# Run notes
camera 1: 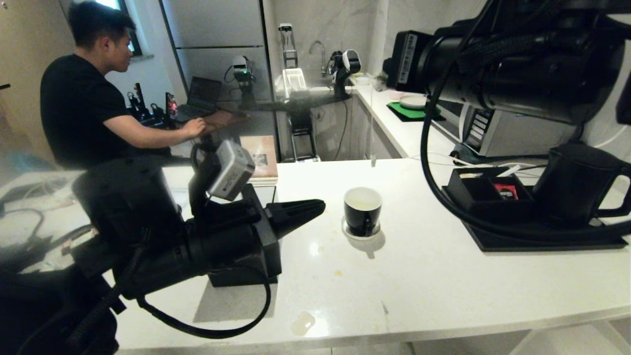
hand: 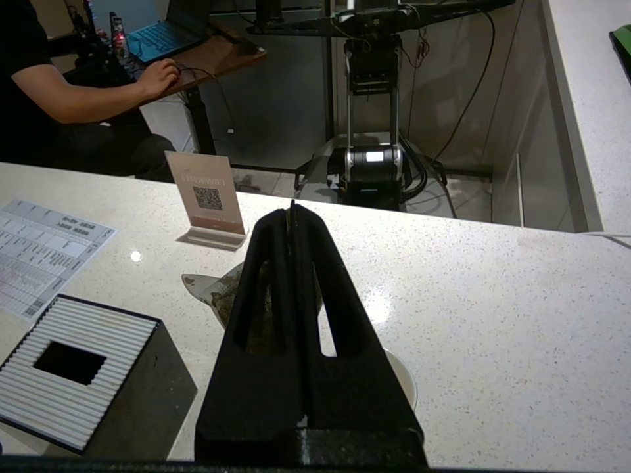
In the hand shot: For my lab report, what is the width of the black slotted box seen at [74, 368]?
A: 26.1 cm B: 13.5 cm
B
